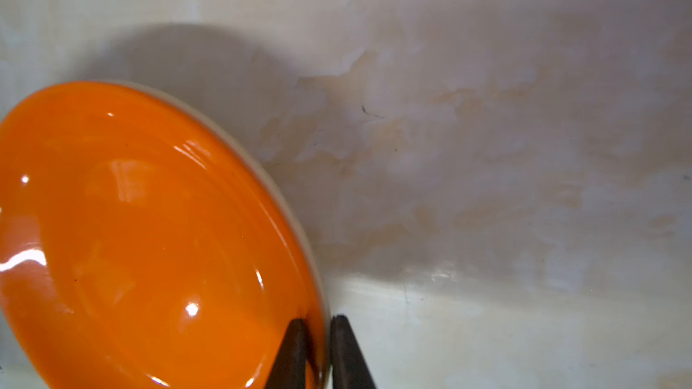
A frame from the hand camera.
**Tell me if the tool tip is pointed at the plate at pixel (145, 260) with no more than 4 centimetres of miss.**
No

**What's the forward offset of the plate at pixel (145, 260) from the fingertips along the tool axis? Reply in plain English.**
The along-axis distance from the fingertips to the plate at pixel (145, 260) works out to 3.0 centimetres.

